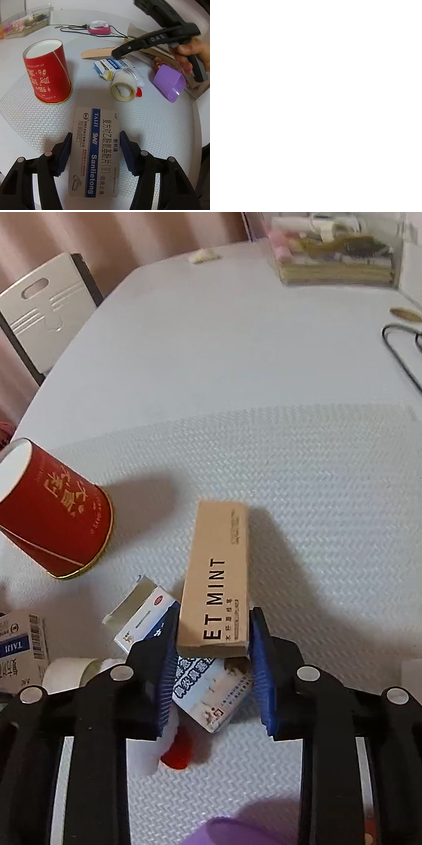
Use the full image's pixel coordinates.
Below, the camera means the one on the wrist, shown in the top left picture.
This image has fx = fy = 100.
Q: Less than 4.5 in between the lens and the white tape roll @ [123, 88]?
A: No.
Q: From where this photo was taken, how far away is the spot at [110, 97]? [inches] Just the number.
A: 6.7
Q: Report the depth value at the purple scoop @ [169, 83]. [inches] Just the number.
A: 6.5
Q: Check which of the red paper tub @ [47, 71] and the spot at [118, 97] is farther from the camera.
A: spot at [118, 97]
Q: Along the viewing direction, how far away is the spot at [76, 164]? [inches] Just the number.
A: 3.4
